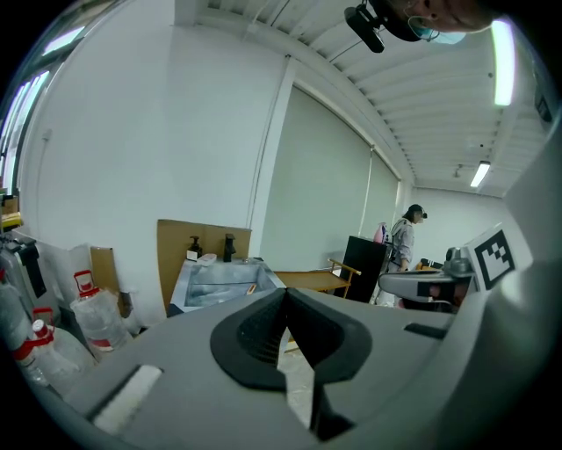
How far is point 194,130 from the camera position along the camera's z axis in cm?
64.1

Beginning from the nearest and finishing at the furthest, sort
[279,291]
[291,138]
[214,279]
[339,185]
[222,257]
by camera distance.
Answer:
[279,291]
[214,279]
[222,257]
[291,138]
[339,185]

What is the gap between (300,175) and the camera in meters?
1.285

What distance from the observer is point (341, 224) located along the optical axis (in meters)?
1.754

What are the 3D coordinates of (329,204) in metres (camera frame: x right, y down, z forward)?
(0.578, -0.243, 1.566)

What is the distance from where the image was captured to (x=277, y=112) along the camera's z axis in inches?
33.52

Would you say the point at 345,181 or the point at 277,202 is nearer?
the point at 277,202

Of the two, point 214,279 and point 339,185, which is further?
point 339,185

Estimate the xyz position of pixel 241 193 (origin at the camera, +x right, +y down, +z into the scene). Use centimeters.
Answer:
(-28.3, -20.7, 86.9)

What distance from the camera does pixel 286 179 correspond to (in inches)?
47.87

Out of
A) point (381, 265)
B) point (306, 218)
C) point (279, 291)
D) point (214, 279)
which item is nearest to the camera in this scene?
point (279, 291)

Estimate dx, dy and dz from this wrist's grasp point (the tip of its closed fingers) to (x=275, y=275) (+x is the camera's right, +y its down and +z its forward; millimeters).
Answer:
(-50, 242, 621)

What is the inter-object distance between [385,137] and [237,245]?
2846mm

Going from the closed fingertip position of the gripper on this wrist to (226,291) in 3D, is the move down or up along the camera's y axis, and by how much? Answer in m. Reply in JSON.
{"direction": "down", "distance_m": 0.331}

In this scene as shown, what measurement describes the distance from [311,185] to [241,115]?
0.921 m

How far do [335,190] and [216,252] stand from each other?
4.825ft

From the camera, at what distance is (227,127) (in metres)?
0.737

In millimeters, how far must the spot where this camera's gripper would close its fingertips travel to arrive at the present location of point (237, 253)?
853

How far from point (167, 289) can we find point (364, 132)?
2988 mm

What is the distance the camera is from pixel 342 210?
67.60 inches

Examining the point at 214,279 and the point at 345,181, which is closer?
the point at 214,279

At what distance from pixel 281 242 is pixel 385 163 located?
2.843 m

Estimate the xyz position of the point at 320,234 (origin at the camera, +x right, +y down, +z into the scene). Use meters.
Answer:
(0.468, 0.124, 1.579)

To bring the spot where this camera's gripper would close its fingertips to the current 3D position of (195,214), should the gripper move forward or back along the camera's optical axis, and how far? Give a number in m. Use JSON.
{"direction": "forward", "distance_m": 0.634}

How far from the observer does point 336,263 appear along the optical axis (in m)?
1.258

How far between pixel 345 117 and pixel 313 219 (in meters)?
1.478

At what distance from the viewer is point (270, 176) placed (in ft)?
3.016
